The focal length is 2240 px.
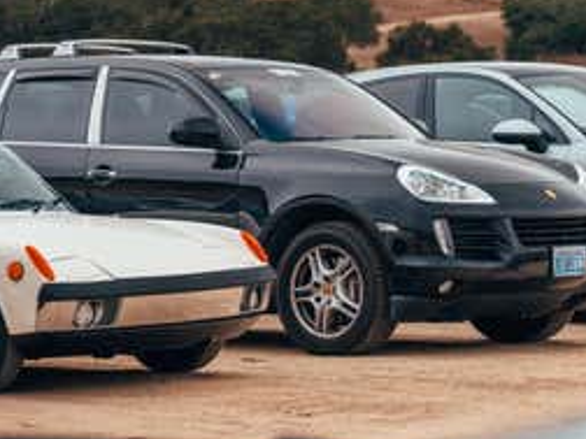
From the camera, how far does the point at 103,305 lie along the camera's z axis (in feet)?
33.1

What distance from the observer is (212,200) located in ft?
40.2

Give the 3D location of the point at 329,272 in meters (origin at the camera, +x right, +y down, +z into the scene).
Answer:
(0.19, 0.28, 11.74)

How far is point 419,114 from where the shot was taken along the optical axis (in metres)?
14.2

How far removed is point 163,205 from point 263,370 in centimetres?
167

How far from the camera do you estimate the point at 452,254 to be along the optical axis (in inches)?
456

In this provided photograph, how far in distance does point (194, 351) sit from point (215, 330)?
55cm

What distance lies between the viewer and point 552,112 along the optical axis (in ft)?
45.7

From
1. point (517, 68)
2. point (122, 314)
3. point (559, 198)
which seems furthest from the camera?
point (517, 68)

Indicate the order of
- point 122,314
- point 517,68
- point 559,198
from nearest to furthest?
point 122,314 < point 559,198 < point 517,68

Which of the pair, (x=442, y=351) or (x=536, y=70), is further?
(x=536, y=70)

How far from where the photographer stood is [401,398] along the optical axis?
9799 mm

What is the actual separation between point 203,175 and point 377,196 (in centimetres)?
111

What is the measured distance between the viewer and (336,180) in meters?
11.8

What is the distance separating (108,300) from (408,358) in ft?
6.89

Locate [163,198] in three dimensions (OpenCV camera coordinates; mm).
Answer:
(-712, -116, 12407)

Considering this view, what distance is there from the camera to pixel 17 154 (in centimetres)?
1271

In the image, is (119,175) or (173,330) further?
(119,175)

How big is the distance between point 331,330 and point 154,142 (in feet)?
5.35

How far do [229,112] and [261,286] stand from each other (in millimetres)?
1881

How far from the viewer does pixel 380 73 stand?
47.8 feet

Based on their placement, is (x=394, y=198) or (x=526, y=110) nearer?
(x=394, y=198)

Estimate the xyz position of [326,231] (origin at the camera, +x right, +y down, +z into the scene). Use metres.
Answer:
(0.18, 0.06, 11.77)
